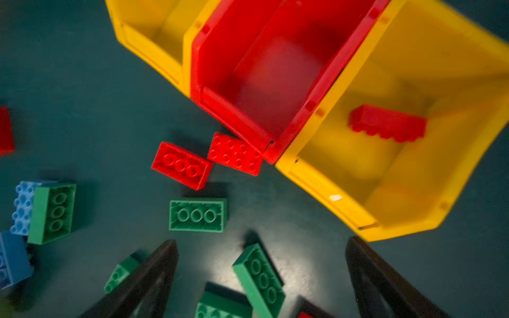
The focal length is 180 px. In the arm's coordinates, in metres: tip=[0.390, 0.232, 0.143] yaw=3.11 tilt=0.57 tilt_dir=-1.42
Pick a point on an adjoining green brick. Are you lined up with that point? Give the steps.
Adjoining green brick: pixel (260, 283)
Spot straight below the gripper: (264, 201)
Error right in the image ≈ -0.003 m
Error up in the image ≈ -0.073 m
Image right, in the arm's axes = (cos(yaw), sin(yaw)) = (cos(3.11), sin(3.11)) = (-1.000, 0.032)
Image up, in the arm's axes = (-sin(yaw), cos(yaw)) = (-0.032, -1.000)
Move = error right × image right + error up × image up = -0.003 × (-1.000, 0.032) + (-0.073) × (-0.032, -1.000) = (0.005, 0.073) m
Goal = tip + move = (0.390, 0.232) + (0.005, 0.073) = (0.395, 0.305) m
Length of the move = √(0.005² + 0.073²) = 0.073 m
Lined up (within 0.02 m)? 0.073 ≥ 0.02, so no
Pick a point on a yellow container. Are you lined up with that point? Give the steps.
Yellow container: pixel (428, 66)
Spot straight below the gripper: (264, 201)
Error right in the image ≈ 0.177 m
Error up in the image ≈ 0.139 m
Image right, in the arm's axes = (cos(yaw), sin(yaw)) = (cos(3.11), sin(3.11)) = (-1.000, 0.032)
Image up, in the arm's axes = (-sin(yaw), cos(yaw)) = (-0.032, -1.000)
Move = error right × image right + error up × image up = 0.177 × (-1.000, 0.032) + 0.139 × (-0.032, -1.000) = (-0.181, -0.133) m
Goal = tip + move = (0.390, 0.232) + (-0.181, -0.133) = (0.209, 0.099) m
Length of the move = √((-0.181)² + (-0.133)²) = 0.225 m
Lined up (within 0.02 m)? 0.225 ≥ 0.02, so no
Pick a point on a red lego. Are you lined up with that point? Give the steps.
Red lego: pixel (230, 151)
Spot straight below the gripper: (264, 201)
Error right in the image ≈ -0.037 m
Error up in the image ≈ 0.058 m
Image right, in the arm's axes = (cos(yaw), sin(yaw)) = (cos(3.11), sin(3.11)) = (-1.000, 0.032)
Image up, in the arm's axes = (-sin(yaw), cos(yaw)) = (-0.032, -1.000)
Move = error right × image right + error up × image up = -0.037 × (-1.000, 0.032) + 0.058 × (-0.032, -1.000) = (0.035, -0.059) m
Goal = tip + move = (0.390, 0.232) + (0.035, -0.059) = (0.425, 0.173) m
Length of the move = √(0.035² + (-0.059)²) = 0.069 m
Lined up (within 0.02 m)? 0.069 ≥ 0.02, so no
